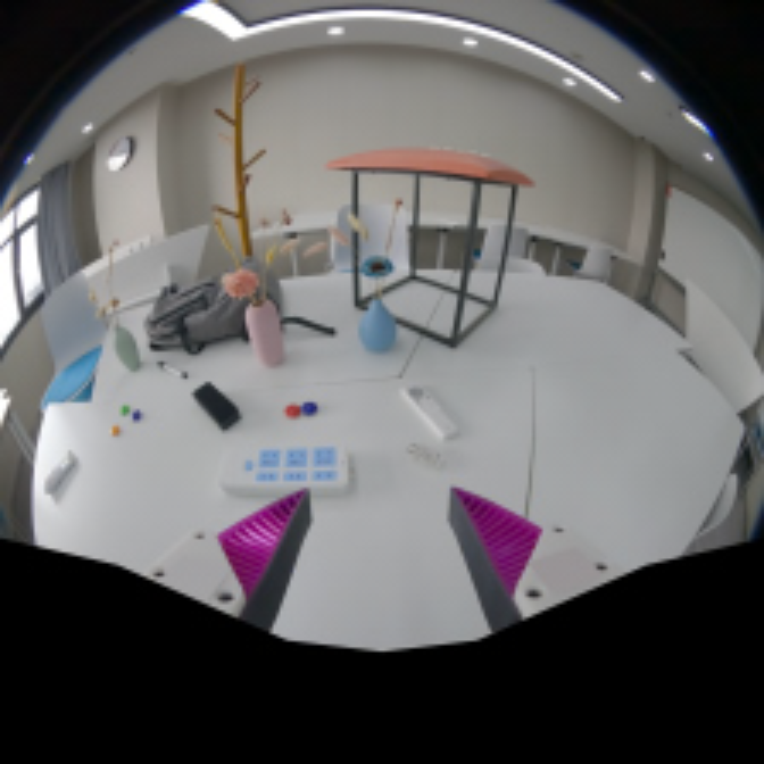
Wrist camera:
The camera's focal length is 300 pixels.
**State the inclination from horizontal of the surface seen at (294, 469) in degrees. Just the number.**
0

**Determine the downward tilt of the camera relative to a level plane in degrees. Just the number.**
41

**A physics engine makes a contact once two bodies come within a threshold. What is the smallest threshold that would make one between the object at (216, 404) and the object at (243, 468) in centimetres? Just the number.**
7.8

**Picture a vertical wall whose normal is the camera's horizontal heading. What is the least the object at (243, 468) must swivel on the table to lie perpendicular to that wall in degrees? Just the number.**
83

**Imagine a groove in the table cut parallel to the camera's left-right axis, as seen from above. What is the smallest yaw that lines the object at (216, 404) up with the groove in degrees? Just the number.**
36

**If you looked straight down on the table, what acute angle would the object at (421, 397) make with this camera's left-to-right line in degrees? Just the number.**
63

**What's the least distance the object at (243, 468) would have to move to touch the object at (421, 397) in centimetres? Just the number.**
16.5

